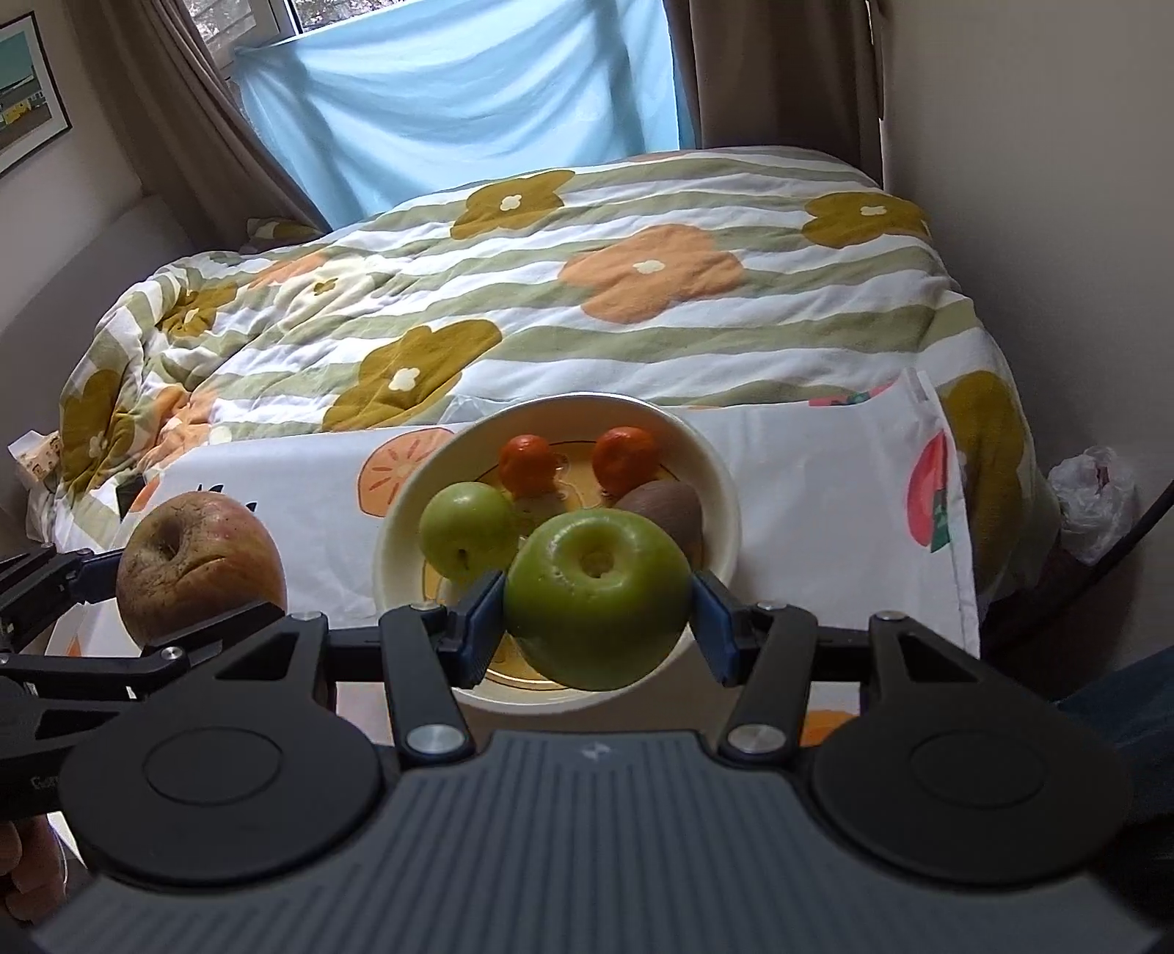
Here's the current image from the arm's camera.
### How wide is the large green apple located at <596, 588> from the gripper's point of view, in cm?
~4.3 cm

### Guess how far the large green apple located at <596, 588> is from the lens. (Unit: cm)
~11.8 cm

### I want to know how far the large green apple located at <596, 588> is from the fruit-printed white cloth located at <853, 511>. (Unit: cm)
~22.4 cm

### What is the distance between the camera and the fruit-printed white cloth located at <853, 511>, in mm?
~287 mm

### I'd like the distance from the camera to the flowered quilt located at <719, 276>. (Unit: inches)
~31.1 in

